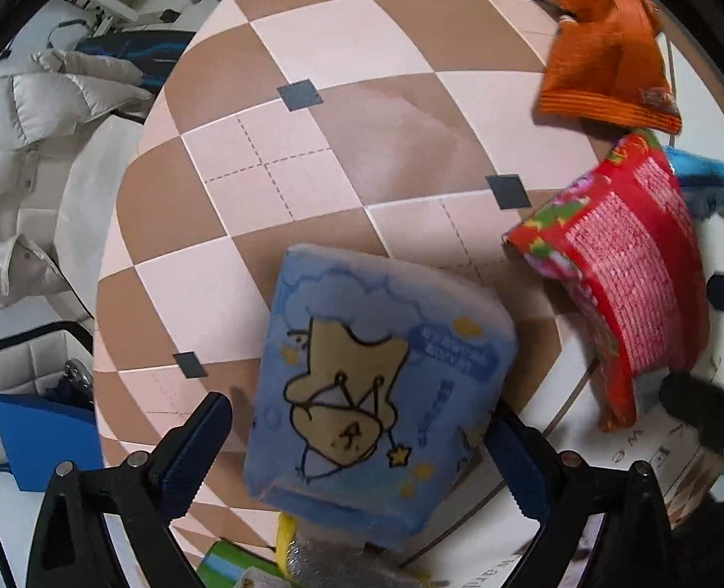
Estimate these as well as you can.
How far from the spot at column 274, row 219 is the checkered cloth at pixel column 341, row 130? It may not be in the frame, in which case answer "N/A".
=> 0.040 m
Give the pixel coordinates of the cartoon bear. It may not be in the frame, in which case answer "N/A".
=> column 375, row 391
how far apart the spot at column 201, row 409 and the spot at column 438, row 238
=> 0.102 m
